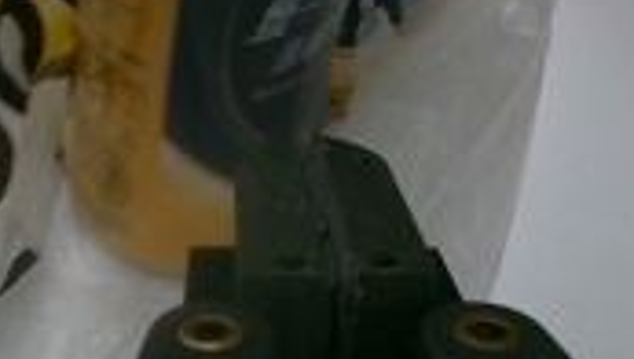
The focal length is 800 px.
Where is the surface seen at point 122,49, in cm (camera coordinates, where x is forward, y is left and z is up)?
(13.3, 3.4, 2.2)

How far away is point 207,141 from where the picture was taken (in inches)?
5.76

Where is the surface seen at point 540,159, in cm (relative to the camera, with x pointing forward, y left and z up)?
(23.4, -6.2, 0.6)

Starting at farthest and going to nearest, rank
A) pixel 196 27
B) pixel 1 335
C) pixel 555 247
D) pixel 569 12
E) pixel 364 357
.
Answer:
1. pixel 569 12
2. pixel 555 247
3. pixel 1 335
4. pixel 196 27
5. pixel 364 357

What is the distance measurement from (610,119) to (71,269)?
16.4 cm

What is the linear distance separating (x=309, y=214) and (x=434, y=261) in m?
0.015

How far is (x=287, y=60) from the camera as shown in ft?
0.454

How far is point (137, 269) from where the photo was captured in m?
0.188

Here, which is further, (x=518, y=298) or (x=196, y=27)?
(x=518, y=298)

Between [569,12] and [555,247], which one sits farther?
[569,12]

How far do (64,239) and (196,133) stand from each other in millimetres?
62

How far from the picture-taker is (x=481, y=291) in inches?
8.00

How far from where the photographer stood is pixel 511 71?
9.99 inches

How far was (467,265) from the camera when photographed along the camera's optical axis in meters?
0.207

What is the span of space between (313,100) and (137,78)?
36mm

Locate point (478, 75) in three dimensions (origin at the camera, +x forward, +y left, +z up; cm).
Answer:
(25.0, -4.8, 3.2)

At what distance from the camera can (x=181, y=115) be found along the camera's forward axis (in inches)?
5.54

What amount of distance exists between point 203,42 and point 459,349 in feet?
0.245

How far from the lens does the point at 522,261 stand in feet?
0.692

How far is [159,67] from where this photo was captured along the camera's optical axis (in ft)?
0.436

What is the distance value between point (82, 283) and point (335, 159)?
10.1cm

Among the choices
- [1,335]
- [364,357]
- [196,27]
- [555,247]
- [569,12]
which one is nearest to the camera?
[364,357]

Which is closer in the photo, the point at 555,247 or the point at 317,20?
the point at 317,20
